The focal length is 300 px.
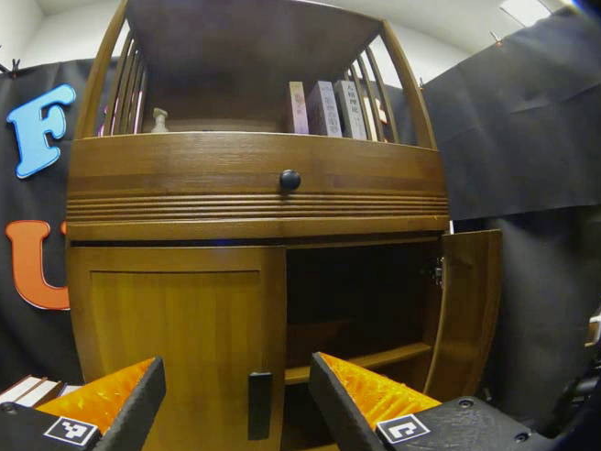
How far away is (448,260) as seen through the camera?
0.409 metres

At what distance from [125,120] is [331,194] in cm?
48.2

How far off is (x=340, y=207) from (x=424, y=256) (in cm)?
19.9

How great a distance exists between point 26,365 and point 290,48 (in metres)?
1.313

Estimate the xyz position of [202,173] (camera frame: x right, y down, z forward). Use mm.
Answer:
(-115, -71, 327)

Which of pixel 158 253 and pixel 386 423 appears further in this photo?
pixel 158 253

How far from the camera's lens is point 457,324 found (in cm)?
37.5

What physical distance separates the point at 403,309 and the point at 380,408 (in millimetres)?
471

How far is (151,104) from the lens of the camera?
0.684 metres

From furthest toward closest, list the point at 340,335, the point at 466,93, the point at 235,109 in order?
the point at 466,93
the point at 235,109
the point at 340,335

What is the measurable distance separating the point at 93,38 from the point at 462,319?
1.719 m

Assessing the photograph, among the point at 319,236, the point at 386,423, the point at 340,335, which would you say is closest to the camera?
the point at 386,423

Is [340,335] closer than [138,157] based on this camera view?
No

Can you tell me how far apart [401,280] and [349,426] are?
478 mm

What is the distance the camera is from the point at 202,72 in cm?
66.1

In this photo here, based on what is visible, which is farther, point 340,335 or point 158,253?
point 340,335

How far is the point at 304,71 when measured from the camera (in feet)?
2.341

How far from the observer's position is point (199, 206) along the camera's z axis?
1.058 ft

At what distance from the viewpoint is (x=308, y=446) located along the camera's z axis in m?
0.438

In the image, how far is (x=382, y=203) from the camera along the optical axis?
399 mm

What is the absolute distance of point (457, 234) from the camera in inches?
15.58

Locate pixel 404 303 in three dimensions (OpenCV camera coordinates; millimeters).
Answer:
(202, 164, 515)

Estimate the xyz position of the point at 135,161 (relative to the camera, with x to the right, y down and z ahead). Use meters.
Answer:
(-0.193, -0.089, 0.301)
